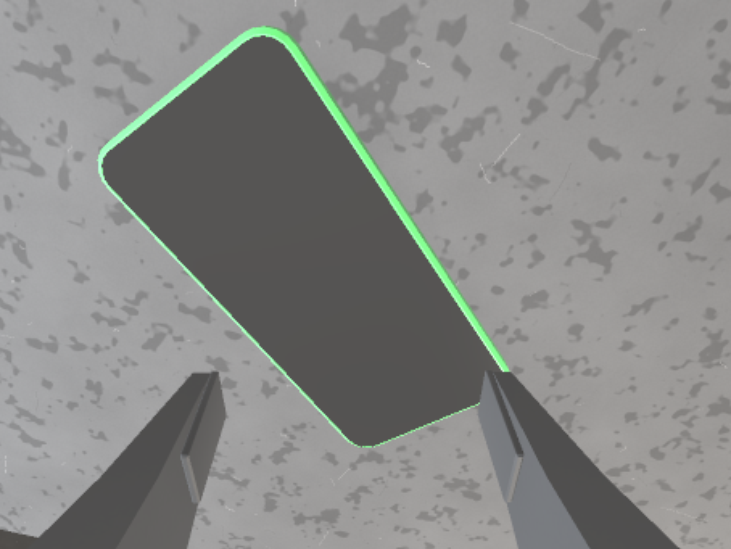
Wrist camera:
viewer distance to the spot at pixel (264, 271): 16.1 cm
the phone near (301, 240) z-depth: 15.5 cm
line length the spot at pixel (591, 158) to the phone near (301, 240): 9.4 cm
